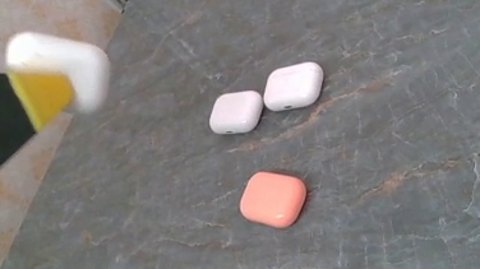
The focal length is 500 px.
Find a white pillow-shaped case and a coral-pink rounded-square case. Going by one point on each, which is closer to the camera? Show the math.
White pillow-shaped case: pixel (236, 111), depth ≈ 49.6 cm
Coral-pink rounded-square case: pixel (275, 200), depth ≈ 41.3 cm
Compare the depths: 41.3 < 49.6
Answer: coral-pink rounded-square case
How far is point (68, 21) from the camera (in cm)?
83.5
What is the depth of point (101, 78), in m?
0.312
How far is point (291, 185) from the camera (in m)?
0.412
